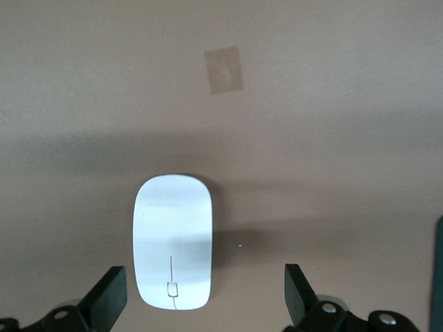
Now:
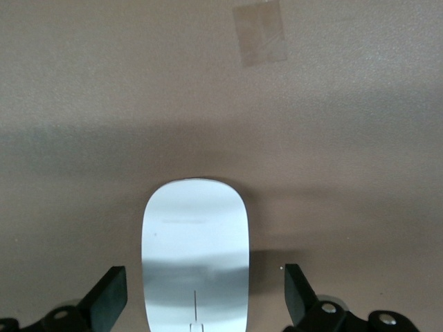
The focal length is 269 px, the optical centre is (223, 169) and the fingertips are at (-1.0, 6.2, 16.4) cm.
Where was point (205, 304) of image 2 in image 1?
[178, 268]
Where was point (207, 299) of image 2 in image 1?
[180, 263]
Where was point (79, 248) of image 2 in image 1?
[87, 225]
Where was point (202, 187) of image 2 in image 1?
[179, 181]
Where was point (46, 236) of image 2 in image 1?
[62, 215]
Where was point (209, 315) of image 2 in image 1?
[181, 277]
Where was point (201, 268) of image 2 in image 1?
[176, 240]
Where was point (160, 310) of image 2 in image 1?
[146, 270]
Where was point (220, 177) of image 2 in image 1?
[194, 173]
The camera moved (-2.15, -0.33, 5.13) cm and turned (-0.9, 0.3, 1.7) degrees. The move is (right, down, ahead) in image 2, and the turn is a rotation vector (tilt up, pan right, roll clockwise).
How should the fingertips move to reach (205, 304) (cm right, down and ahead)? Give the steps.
Same point in image 1: (178, 268)
Lens distortion: small
Corrected for the turn = (178, 268) rotated by (0.9, -0.3, -1.7) degrees = (180, 265)
Disparity in y = 265 − 304 = -39 px
Pixels from centre = 265 − 169 = 96 px
Depth = (focal length × move down − pixels from centre × move ahead) / disparity = (269 × (-0.33) − 96 × 5.13) / (-39) = (-88.77 − 492.48) / (-39) = -581.25 / (-39) = 14.9 cm
Right of the camera = (x − centre x) × depth / focal length = (205 − 223) × 14.9 / 269 = -1.0 cm
Down from the camera = (y − centre y) × depth / focal length = (304 − 169) × 14.9 / 269 = 7.5 cm
Offset = (right, down, depth) − fingertips = (-1.0, 7.5, 14.9) − (-1.0, 6.2, 16.4) = (0.0, 1.3, -1.5) cm
Would the fingertips close on that exact spot? maybe
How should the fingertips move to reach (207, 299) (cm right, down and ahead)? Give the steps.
Same point in image 1: (180, 263)
Lens distortion: small
Corrected for the turn = (180, 263) rotated by (0.9, -0.3, -1.7) degrees = (182, 260)
Disparity in y = 260 − 299 = -39 px
Pixels from centre = 260 − 169 = 91 px
Depth = (focal length × move down − pixels from centre × move ahead) / disparity = (269 × (-0.33) − 91 × 5.13) / (-39) = (-88.77 − 466.83) / (-39) = -555.6 / (-39) = 14.2 cm
Right of the camera = (x − centre x) × depth / focal length = (207 − 223) × 14.2 / 269 = -0.8 cm
Down from the camera = (y − centre y) × depth / focal length = (299 − 169) × 14.2 / 269 = 6.9 cm
Offset = (right, down, depth) − fingertips = (-0.8, 6.9, 14.2) − (-1.0, 6.2, 16.4) = (0.2, 0.7, -2.2) cm
Would the fingertips close on that exact spot? yes
